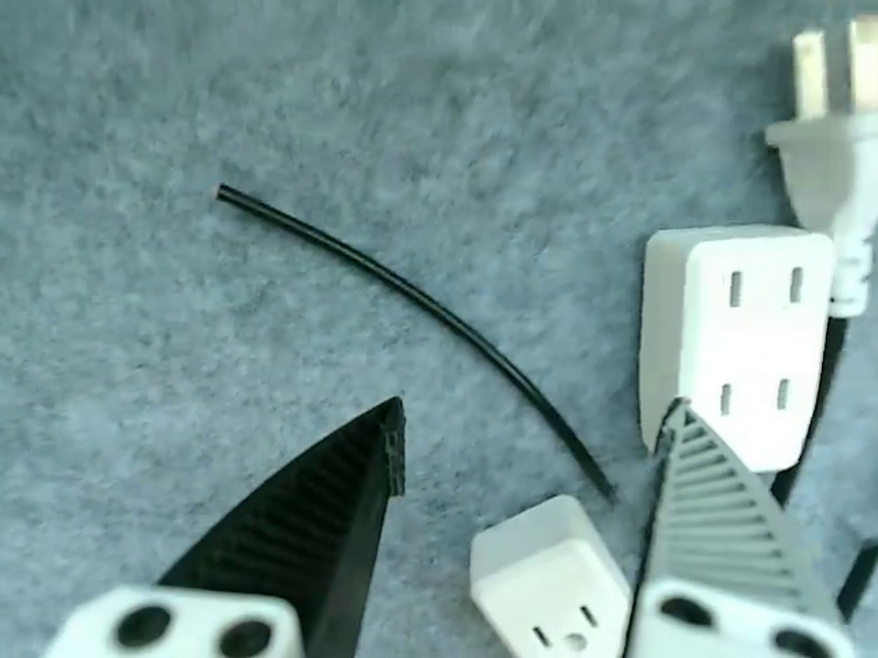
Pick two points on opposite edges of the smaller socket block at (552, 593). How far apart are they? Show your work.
Real span: about 3.2 cm
Edge pixels: (494, 628), (612, 557)
Span in the image = sqrt((612 - 494)^2 + (628 - 557)^2) = 138 px
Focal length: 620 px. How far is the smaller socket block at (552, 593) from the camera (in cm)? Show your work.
Distance from the camera = focal length * real span / span in the image = 620 * 3.2 / 138 = 14.4 cm
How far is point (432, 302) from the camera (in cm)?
14.1
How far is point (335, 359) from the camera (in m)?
0.15
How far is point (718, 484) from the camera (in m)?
0.10
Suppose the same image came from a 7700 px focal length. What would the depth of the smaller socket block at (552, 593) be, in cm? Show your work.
Distance from the camera = focal length * real span / span in the image = 7700 * 3.2 / 138 = 178.6 cm
